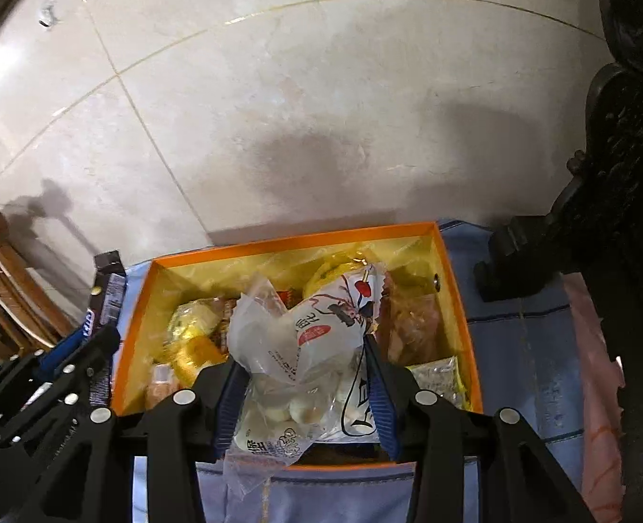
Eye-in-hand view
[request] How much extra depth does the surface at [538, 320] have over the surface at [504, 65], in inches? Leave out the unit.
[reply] 2.0
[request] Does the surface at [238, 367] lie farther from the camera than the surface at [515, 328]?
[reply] no
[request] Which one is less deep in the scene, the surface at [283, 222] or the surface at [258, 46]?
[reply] surface at [258, 46]
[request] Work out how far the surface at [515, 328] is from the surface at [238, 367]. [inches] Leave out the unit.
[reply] 11.4
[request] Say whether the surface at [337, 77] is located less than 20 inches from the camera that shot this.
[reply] yes
